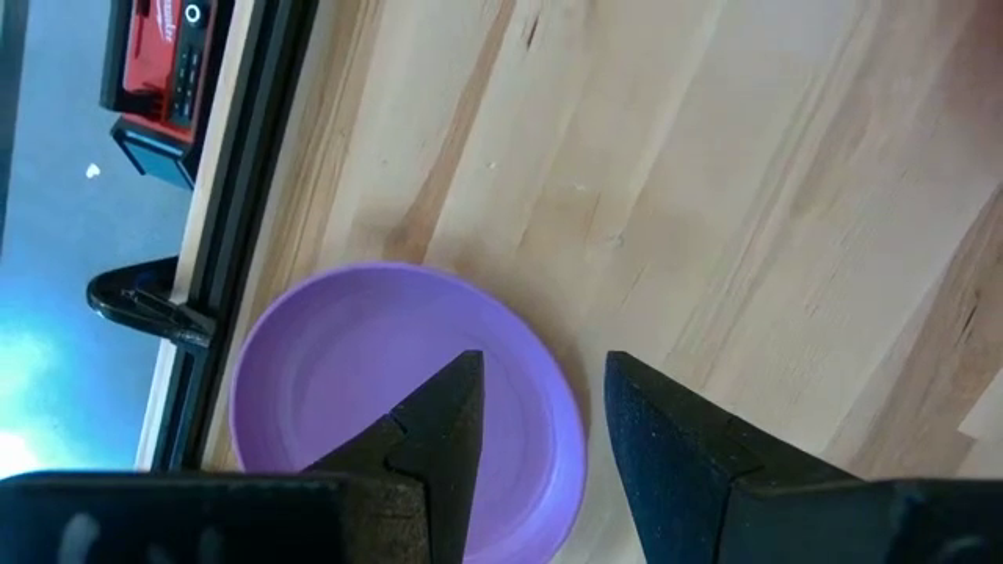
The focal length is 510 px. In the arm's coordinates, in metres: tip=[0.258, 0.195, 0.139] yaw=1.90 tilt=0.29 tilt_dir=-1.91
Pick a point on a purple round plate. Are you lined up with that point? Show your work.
Purple round plate: at (373, 323)
Spot straight below the gripper: (595, 275)
Error right in the picture ~ -0.119 m
Error up in the picture ~ -0.029 m
Picture right, in the arm's axes = (cos(yaw), sin(yaw)) = (cos(1.90), sin(1.90)) = (-0.323, 0.946)
Picture up, in the arm's axes = (-sin(yaw), cos(yaw)) = (-0.946, -0.323)
Move = error right * picture right + error up * picture up = -0.119 * (-0.323, 0.946) + (-0.029) * (-0.946, -0.323) = (0.066, -0.103) m
New position = tip + move = (0.258, 0.195) + (0.066, -0.103) = (0.324, 0.092) m
Length of the move = sqrt(0.066**2 + (-0.103)**2) = 0.122 m
Lined up (within 0.02 m)? 0.122 >= 0.02, so no
